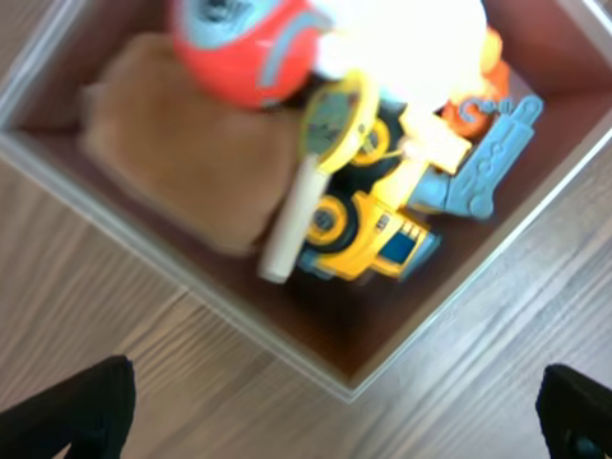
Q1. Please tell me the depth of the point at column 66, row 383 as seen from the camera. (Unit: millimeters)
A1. 80

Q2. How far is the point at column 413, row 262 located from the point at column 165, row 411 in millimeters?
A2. 221

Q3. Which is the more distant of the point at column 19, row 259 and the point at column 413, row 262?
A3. point at column 19, row 259

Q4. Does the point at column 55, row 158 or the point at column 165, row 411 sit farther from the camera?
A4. point at column 165, row 411

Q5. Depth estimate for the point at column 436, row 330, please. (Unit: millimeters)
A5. 286

